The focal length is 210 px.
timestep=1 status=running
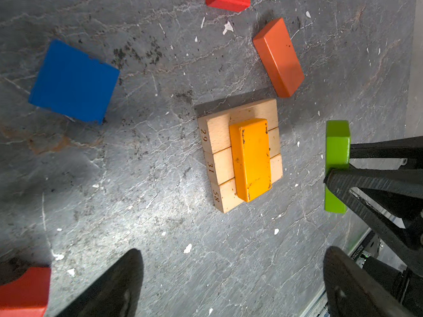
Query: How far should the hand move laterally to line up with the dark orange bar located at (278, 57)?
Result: Right 0.041 meters
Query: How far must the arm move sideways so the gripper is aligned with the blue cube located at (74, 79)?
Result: Left 0.076 meters
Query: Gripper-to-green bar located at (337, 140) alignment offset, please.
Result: Right 0.069 meters / up 0.025 meters
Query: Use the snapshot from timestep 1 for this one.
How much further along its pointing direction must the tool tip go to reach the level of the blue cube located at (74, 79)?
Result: 0.044 meters
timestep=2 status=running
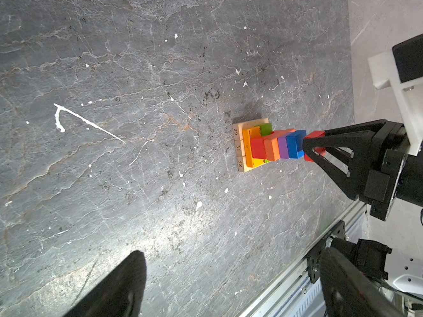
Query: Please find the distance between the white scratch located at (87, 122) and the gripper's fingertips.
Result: 0.203 meters
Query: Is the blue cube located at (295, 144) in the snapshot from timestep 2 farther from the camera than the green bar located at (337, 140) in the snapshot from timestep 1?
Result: Yes
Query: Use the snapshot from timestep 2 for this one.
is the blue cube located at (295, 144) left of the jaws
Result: No
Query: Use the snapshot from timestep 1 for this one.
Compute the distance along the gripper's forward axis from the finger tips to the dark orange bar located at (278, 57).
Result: 0.136 meters
